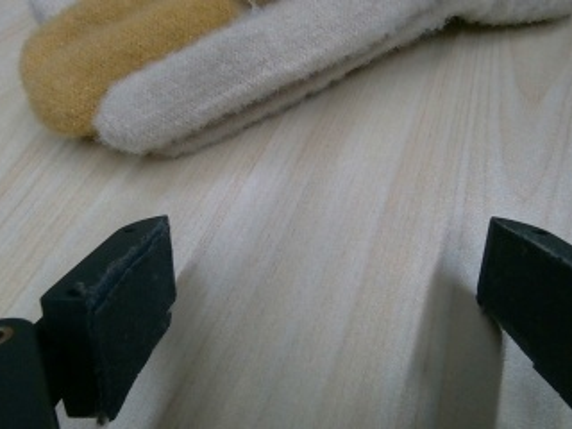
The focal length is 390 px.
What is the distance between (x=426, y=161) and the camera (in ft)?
0.408

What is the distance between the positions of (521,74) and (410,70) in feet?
0.137

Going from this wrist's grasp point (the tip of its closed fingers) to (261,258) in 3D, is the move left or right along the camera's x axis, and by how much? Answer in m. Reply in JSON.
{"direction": "left", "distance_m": 0.018}

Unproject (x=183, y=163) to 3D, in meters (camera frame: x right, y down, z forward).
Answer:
(-0.033, -0.016, 0.125)

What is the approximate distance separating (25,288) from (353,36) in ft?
0.401

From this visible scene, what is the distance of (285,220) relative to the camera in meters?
0.115

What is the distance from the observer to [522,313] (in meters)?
0.075

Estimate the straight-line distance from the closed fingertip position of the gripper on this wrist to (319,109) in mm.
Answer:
49

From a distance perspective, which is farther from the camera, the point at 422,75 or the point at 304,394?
the point at 422,75

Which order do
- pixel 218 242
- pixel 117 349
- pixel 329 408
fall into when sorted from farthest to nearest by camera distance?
1. pixel 218 242
2. pixel 329 408
3. pixel 117 349

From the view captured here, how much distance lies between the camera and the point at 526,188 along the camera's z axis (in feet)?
0.392

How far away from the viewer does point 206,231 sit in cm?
11.3

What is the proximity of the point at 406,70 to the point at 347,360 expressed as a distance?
0.106 metres

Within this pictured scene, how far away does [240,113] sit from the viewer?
0.415 ft

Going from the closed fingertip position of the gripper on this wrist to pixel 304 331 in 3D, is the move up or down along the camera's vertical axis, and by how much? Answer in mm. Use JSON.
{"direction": "down", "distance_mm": 23}

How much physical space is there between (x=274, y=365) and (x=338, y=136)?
0.244 feet

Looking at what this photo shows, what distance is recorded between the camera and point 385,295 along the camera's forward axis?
0.104 metres

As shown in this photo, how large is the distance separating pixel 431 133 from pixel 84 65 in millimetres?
112

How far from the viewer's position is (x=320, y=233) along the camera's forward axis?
0.113m

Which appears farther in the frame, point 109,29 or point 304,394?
point 109,29

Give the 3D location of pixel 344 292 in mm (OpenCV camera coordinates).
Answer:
(16, 21, 105)

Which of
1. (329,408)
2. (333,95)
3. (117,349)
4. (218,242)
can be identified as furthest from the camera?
(333,95)

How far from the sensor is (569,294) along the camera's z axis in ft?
0.209

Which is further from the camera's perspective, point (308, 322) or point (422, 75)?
point (422, 75)

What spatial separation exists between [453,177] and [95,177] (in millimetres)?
112

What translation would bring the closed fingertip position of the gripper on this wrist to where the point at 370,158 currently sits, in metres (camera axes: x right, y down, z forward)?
(0.016, -0.026, 0.012)

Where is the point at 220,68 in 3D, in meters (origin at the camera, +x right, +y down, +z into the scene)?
(-0.019, -0.044, 0.116)
